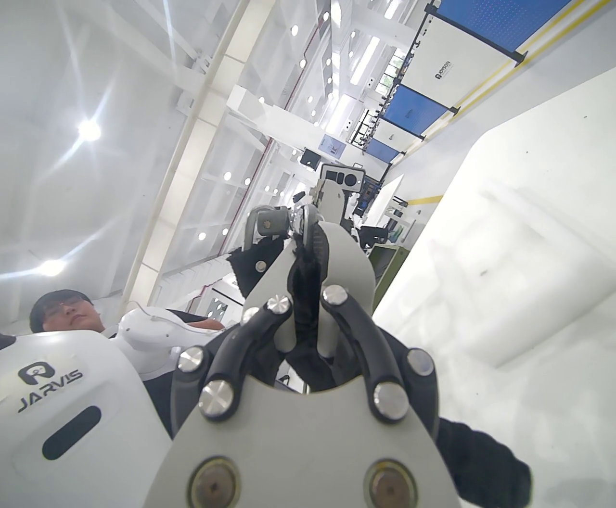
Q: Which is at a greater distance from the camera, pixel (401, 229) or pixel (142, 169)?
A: pixel (142, 169)
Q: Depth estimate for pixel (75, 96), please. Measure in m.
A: 2.58
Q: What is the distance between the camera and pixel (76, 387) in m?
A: 0.25
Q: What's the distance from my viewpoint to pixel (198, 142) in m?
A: 4.06
